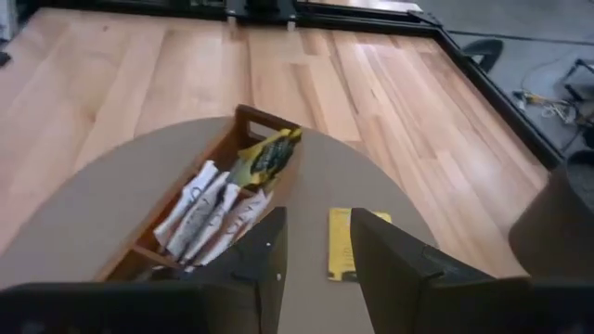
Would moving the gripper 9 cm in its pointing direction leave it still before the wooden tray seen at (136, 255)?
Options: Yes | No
No
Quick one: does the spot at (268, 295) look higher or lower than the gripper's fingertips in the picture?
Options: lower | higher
lower
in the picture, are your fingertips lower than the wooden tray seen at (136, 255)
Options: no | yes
no
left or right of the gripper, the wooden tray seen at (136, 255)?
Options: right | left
left
